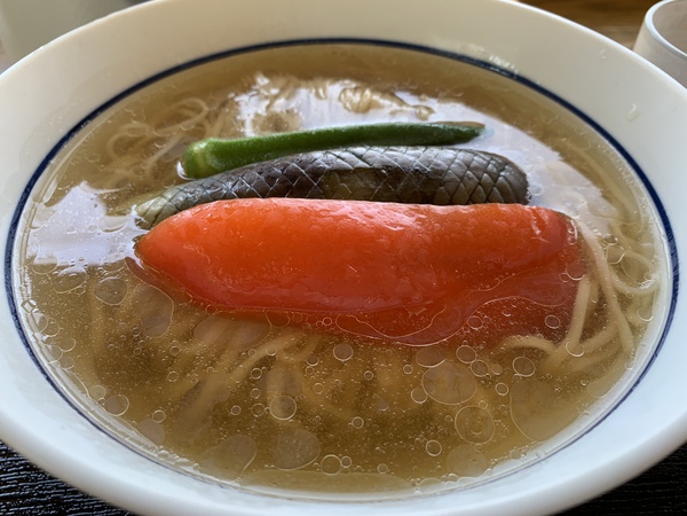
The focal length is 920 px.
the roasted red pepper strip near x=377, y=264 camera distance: 0.24 meters
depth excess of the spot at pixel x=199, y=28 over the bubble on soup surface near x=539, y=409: 0.08 meters
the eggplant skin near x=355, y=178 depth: 0.26 meters
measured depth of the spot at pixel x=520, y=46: 0.31 meters
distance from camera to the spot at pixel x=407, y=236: 0.24 meters
